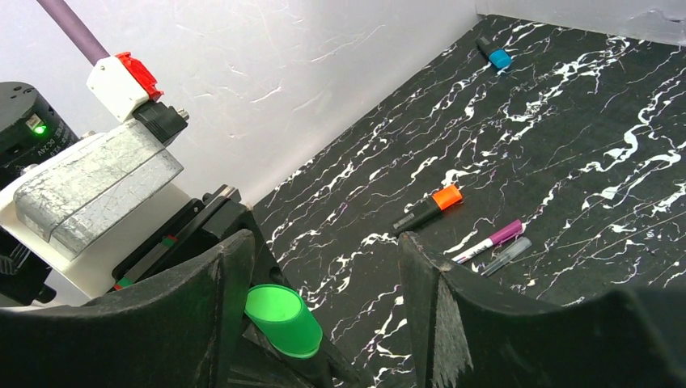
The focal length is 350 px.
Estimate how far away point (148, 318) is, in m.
0.067
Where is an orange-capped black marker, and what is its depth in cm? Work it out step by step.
Location: (429, 208)
Opposite edges: (391, 231), (458, 190)
Size in pixels = √((458 - 391)² + (231 - 190)²) = 79 px
Physical size ≈ 10.7 cm
Depth = focal length × physical size / size in pixels = 350 × 10.7 / 79 = 47.4 cm
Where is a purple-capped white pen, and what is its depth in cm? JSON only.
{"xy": [513, 229], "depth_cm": 41.7}
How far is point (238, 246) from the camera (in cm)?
12.5
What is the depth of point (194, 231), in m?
0.155
